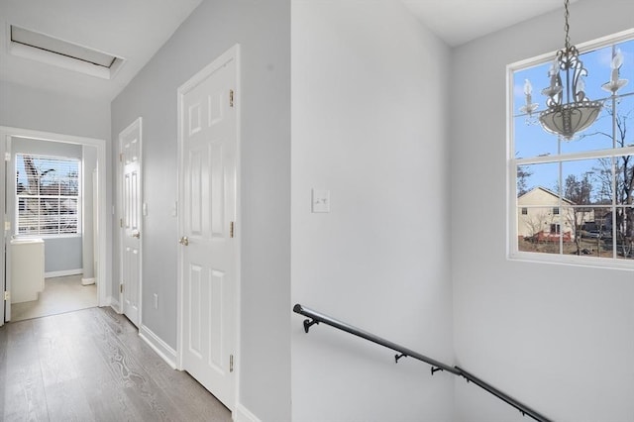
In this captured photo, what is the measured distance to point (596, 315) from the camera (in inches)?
84.4

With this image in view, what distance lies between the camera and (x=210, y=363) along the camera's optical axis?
220 cm

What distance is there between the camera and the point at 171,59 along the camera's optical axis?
9.11ft

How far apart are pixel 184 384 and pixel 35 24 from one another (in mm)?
3100

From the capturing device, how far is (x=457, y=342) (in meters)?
2.79

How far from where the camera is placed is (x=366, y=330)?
1967 millimetres

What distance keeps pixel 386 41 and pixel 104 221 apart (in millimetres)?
4209

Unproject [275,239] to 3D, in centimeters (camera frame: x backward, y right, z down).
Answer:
(-165, -21, 15)

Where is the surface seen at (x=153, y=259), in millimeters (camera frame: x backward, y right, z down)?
(-3072, -1588, 465)

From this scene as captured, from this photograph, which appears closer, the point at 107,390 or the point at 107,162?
the point at 107,390

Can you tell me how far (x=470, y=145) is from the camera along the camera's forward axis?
2.71 m

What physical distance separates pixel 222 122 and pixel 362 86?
935mm

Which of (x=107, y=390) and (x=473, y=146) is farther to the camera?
(x=473, y=146)

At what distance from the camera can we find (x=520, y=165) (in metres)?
2.54

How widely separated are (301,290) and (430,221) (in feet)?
4.66

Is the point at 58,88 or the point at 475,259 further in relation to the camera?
the point at 58,88

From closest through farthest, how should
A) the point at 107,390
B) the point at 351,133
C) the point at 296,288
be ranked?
the point at 296,288, the point at 351,133, the point at 107,390

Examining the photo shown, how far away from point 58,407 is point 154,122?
2364 millimetres

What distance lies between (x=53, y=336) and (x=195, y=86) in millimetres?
2982

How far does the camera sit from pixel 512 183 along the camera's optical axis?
101 inches

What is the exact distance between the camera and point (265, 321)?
5.62 ft

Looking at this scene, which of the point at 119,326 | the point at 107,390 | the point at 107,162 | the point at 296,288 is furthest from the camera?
the point at 107,162

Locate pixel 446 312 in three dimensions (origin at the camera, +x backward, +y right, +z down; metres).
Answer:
(-2.75, 1.12, 0.88)
